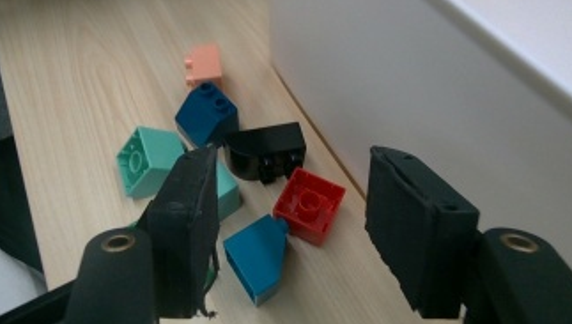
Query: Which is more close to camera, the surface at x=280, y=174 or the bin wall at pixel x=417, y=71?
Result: The closer one is the bin wall at pixel x=417, y=71.
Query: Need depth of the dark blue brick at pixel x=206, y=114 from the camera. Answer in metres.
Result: It's 0.239 m away.
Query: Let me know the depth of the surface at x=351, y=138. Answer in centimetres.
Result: 21.4 cm.
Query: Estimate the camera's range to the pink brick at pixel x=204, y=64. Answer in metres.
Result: Around 0.255 m.
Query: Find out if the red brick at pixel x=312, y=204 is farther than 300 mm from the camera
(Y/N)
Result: N
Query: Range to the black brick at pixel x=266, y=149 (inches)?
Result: I'd estimate 8.8 in.
